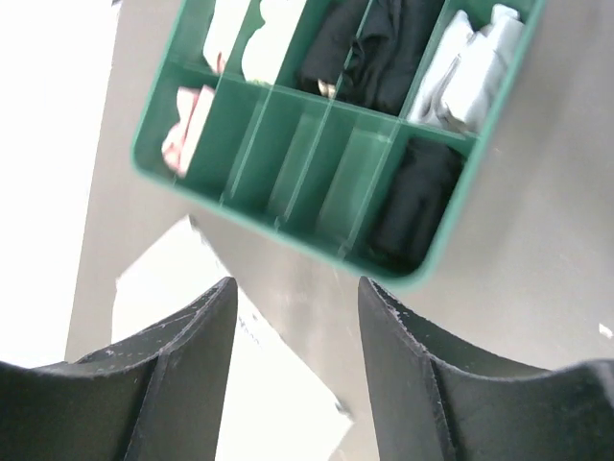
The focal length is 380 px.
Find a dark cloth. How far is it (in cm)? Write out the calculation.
Pixel: (427, 175)
Edges: (391, 259), (440, 143)
Apparent size = √((440 − 391)² + (259 − 143)²) = 126 px
Physical size ≈ 9.8 cm
Distance from the camera = focal length × physical size ÷ apparent size = 380 × 9.8 ÷ 126 = 29.6 cm
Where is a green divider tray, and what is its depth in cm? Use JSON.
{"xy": [293, 163], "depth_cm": 38.9}
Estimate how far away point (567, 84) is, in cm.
29.7
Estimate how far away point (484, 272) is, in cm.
31.1
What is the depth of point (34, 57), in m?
0.49
